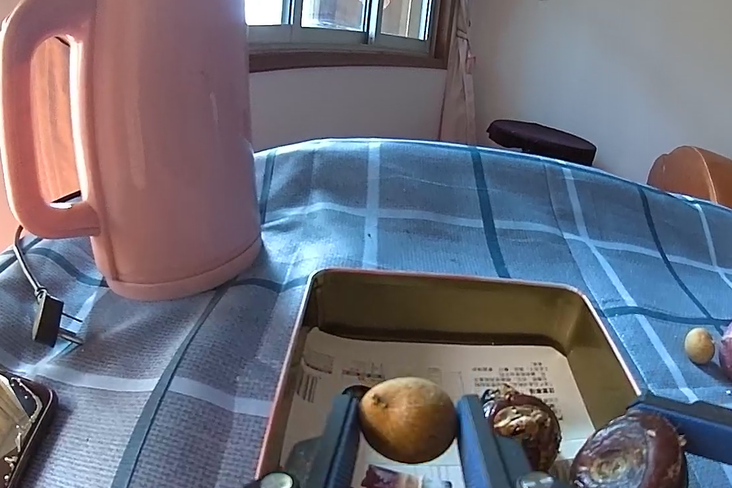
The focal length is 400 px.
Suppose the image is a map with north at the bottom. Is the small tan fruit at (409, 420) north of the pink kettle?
Yes.
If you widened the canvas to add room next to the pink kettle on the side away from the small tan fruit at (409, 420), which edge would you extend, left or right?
Left.
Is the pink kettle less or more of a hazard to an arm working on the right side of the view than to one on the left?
Less.
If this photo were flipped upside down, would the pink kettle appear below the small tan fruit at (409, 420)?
Yes.
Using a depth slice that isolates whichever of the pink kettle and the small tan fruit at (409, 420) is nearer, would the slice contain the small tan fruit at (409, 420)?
Yes.
